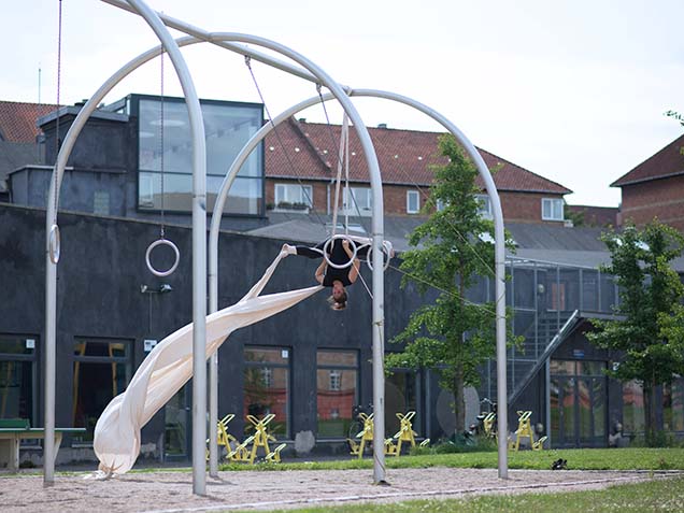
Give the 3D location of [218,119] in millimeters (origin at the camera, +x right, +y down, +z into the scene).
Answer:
(-3465, -3844, 38307)

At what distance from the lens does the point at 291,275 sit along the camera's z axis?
31.9 m

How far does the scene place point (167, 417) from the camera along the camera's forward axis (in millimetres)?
29606

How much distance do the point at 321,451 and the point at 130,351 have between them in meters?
5.92

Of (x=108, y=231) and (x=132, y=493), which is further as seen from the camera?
(x=108, y=231)

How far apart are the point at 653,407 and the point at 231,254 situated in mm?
11854

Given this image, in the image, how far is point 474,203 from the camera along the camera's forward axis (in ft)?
95.1

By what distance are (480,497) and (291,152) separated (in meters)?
57.4

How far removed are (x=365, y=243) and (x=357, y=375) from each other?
16.2 meters

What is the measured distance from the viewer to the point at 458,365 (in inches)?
1136

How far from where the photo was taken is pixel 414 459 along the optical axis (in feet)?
73.3

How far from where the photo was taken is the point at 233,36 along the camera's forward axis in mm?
16572

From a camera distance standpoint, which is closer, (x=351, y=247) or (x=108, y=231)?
(x=351, y=247)

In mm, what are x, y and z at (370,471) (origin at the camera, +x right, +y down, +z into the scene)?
(417, 3148, 19904)

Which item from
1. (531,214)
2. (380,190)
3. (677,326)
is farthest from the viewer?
(531,214)

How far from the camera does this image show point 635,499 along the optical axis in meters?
14.1

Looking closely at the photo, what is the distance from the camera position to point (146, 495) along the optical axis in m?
14.6

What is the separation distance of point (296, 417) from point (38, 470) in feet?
28.5

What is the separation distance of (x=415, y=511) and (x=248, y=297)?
6.76m

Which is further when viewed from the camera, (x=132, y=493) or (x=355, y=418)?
(x=355, y=418)

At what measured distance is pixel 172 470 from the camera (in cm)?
2080

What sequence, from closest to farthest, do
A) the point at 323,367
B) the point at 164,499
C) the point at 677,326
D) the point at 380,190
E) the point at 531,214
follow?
the point at 164,499 → the point at 380,190 → the point at 677,326 → the point at 323,367 → the point at 531,214

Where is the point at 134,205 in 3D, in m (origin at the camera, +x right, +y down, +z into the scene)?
(-5.75, -1.40, 37.79)
